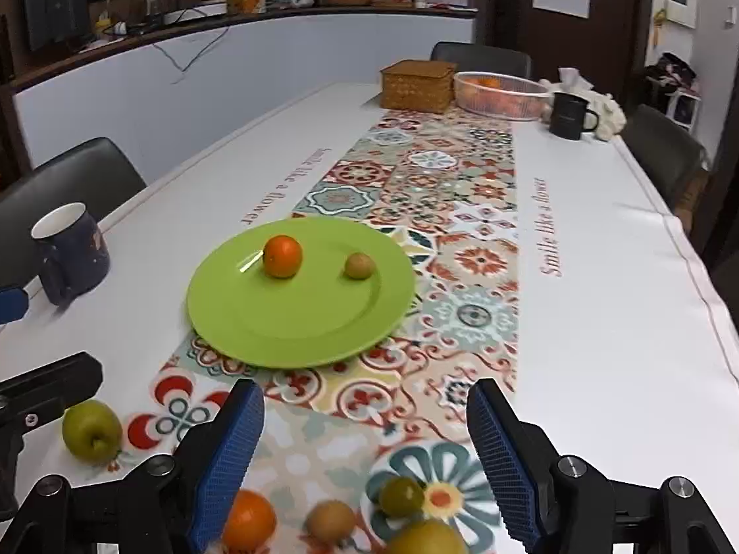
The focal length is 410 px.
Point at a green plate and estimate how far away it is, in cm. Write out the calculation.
Location: (294, 324)
Edges: (185, 292), (416, 292)
Apparent span = 416 - 185 = 231 px
Physical span: about 22.0 cm
Distance = focal length * physical span / apparent span = 410 * 22.0 / 231 = 39.0 cm
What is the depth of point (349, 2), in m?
1.771
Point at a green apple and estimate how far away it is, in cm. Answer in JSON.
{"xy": [91, 429], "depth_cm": 22.3}
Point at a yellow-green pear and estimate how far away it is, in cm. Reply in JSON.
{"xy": [424, 551], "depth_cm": 17.0}
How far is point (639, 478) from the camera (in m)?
0.227
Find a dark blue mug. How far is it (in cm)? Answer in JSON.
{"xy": [72, 252], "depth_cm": 36.4}
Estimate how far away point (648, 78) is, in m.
1.569
